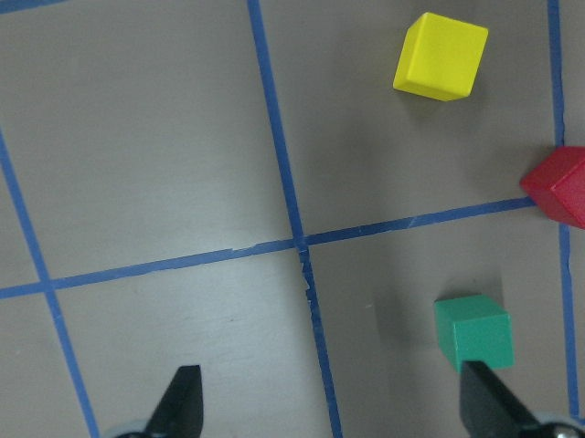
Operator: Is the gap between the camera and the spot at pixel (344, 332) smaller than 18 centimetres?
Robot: No
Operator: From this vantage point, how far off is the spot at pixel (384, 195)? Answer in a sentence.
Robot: I'd say 41.0 centimetres.
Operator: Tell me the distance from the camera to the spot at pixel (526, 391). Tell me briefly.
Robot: 44.5 centimetres, roughly.
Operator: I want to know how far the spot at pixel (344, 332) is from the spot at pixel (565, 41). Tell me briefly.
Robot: About 34.6 centimetres, straight-line.
